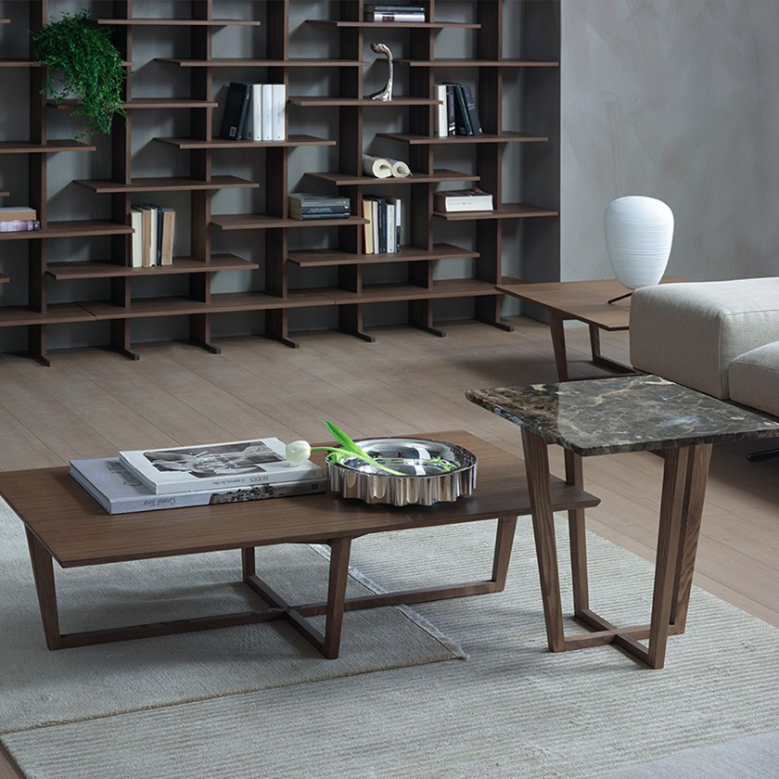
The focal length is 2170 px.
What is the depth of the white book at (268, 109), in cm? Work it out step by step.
Edge pixels: (266, 84), (267, 140)
True size ≈ 24.0 cm
Size in pixels = √((267 − 266)² + (140 − 84)²) = 56 px
Distance = focal length × true size ÷ size in pixels = 2170 × 24.0 ÷ 56 = 930.0 cm
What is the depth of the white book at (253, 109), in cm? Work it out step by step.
Edge pixels: (253, 84), (253, 141)
True size ≈ 24.3 cm
Size in pixels = 141 − 84 = 57 px
Distance = focal length × true size ÷ size in pixels = 2170 × 24.3 ÷ 57 = 925.1 cm
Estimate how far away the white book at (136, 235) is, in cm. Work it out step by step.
Edge pixels: (136, 209), (137, 267)
True size ≈ 24.3 cm
Size in pixels = √((137 − 136)² + (267 − 209)²) = 58 px
Distance = focal length × true size ÷ size in pixels = 2170 × 24.3 ÷ 58 = 909.2 cm
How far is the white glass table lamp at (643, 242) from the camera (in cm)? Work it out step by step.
Edge pixels: (638, 195), (638, 289)
True size ≈ 34.6 cm
Size in pixels = 289 − 195 = 94 px
Distance = focal length × true size ÷ size in pixels = 2170 × 34.6 ÷ 94 = 798.7 cm
